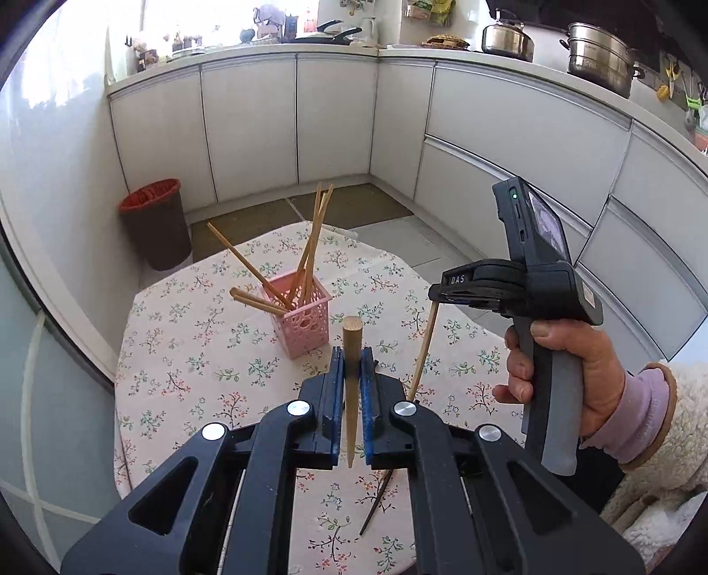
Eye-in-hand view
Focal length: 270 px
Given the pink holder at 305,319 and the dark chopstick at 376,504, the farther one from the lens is the pink holder.
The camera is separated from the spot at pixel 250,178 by 112 cm.
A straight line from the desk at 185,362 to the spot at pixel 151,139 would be 98 cm long.
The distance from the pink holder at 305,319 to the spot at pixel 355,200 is 109 cm.
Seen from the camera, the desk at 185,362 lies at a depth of 37 cm.
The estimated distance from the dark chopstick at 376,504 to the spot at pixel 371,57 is 150 cm.
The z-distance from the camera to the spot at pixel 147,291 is 46 cm.
